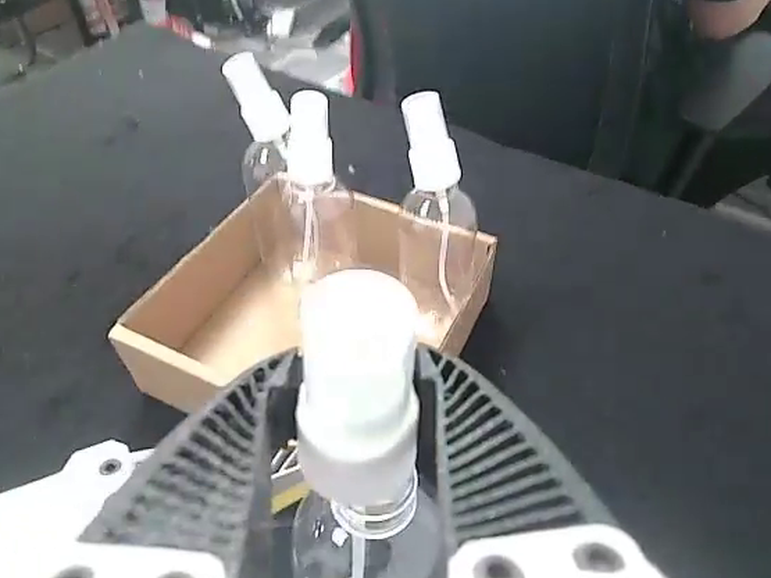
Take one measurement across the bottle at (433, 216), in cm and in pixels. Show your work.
Real size: about 3.6 cm
Edge pixels: (405, 216), (476, 218)
Size in the image = sqrt((476 - 405)^2 + (218 - 216)^2) = 71 px
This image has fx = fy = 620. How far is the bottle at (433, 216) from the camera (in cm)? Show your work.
Distance = focal length * real size / size in the image = 620 * 3.6 / 71 = 31.4 cm
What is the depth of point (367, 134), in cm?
49.8
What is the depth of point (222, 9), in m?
2.43
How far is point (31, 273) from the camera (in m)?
0.40
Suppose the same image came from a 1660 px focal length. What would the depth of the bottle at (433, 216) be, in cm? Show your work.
Distance = focal length * real size / size in the image = 1660 * 3.6 / 71 = 84.2 cm
